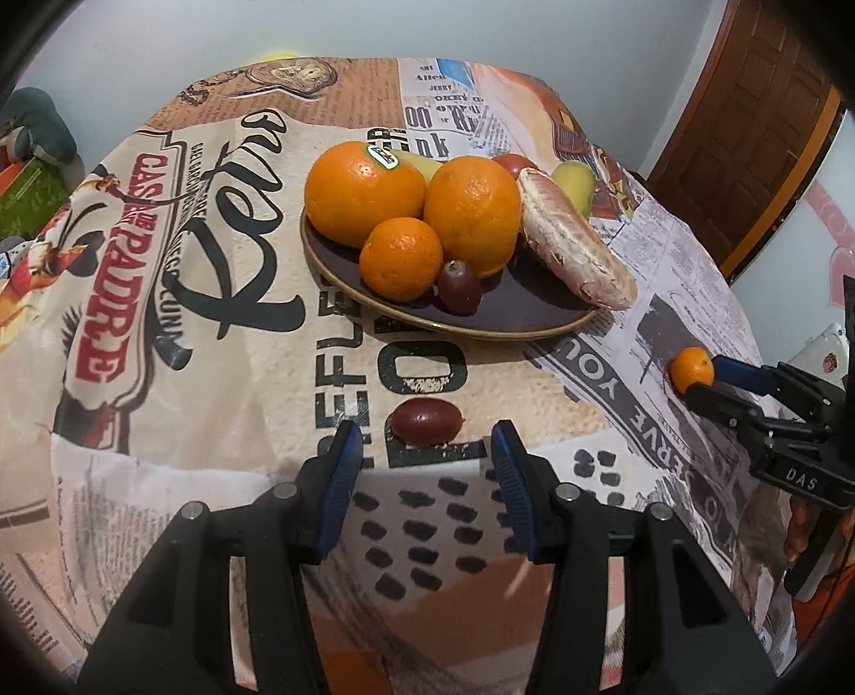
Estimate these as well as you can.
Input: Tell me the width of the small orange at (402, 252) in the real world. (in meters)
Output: 0.032 m
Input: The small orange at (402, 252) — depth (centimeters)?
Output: 12.7 cm
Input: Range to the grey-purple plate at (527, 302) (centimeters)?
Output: 16.9 cm
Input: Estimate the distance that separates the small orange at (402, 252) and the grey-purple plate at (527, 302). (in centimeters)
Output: 7.7 cm
